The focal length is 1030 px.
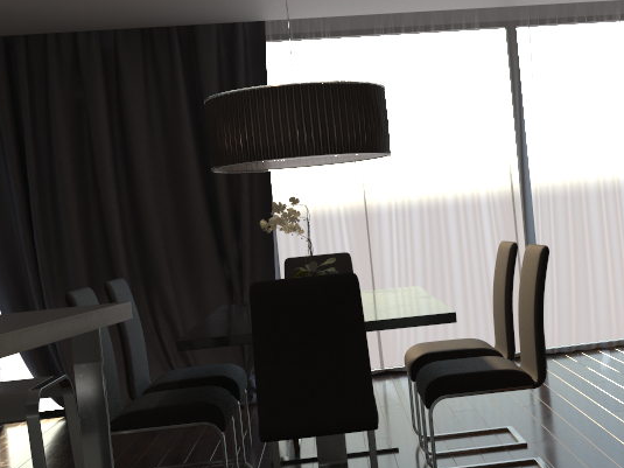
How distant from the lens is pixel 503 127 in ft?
24.4

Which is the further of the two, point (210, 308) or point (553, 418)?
point (210, 308)

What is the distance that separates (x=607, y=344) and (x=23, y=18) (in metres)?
4.58

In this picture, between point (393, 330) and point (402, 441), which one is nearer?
point (402, 441)

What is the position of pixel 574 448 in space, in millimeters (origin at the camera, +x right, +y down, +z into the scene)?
(1201, 986, 4604)

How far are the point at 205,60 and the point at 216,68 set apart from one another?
9 centimetres

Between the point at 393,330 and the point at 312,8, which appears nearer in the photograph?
the point at 312,8

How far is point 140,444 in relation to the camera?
19.4ft

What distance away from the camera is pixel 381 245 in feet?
24.3

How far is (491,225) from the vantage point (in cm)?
738

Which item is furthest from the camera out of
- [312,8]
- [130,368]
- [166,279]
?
[166,279]

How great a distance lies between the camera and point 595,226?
24.6 feet

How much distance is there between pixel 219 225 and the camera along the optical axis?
23.8 ft

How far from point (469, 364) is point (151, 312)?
10.8 ft

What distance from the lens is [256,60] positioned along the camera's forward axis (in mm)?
7141

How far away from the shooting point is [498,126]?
7.44 meters

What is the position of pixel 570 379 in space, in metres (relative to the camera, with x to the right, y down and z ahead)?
(1.64, 0.93, 6.38)

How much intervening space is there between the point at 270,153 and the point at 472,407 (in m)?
2.35

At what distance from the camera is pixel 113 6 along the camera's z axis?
6121 mm

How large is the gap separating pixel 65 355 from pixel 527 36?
3.91 meters

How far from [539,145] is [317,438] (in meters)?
3.98

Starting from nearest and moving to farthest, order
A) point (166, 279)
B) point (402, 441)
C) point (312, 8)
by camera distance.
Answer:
point (402, 441) → point (312, 8) → point (166, 279)

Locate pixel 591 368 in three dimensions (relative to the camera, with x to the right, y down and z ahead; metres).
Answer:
(1.87, 0.90, 6.72)
